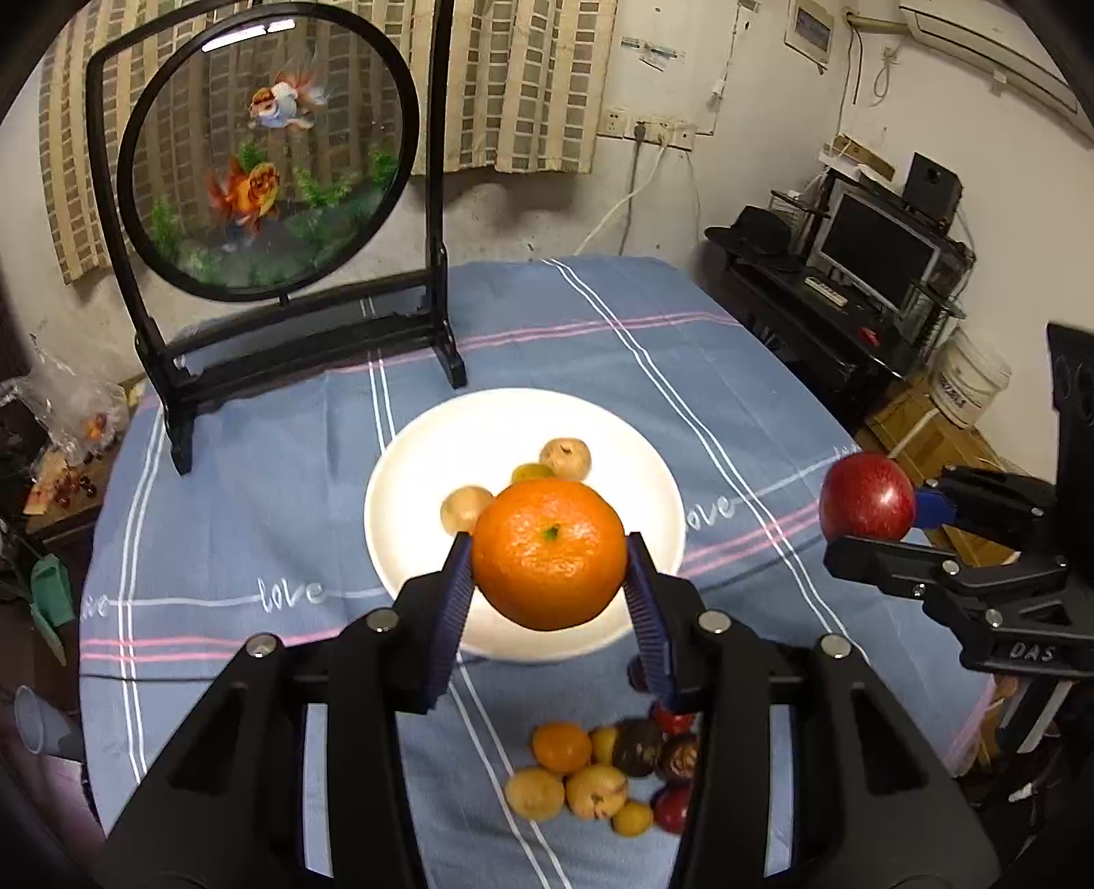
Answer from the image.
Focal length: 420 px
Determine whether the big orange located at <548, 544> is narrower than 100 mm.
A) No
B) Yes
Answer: B
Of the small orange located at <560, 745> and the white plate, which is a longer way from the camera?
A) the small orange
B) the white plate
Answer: B
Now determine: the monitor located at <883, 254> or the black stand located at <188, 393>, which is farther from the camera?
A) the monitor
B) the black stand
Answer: A
